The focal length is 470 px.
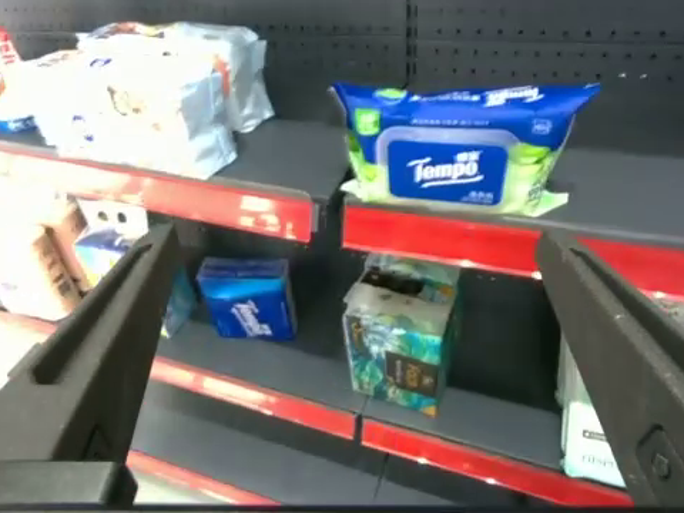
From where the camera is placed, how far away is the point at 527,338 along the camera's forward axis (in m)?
0.820

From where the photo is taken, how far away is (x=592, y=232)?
1.286 ft

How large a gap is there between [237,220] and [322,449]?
31.79 inches

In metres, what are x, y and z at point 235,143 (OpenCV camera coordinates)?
(-0.128, -0.136, 0.563)

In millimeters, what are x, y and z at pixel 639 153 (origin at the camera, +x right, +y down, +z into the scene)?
(296, -103, 481)

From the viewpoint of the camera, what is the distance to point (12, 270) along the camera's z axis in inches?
37.99

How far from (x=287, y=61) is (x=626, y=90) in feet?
1.517

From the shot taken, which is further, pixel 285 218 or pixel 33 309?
pixel 33 309

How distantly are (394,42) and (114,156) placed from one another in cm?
39.7

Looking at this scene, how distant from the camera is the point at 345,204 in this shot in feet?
1.516

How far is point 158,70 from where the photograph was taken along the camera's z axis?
0.463m

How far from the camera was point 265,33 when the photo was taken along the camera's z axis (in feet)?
2.324

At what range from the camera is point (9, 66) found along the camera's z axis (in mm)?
618

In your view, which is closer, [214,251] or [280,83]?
[280,83]

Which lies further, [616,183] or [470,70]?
[470,70]

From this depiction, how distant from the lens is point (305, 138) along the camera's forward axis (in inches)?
21.98

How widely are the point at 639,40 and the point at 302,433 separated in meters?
1.020

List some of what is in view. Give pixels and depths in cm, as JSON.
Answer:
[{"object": "blue wipes pack", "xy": [462, 143], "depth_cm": 38.1}]
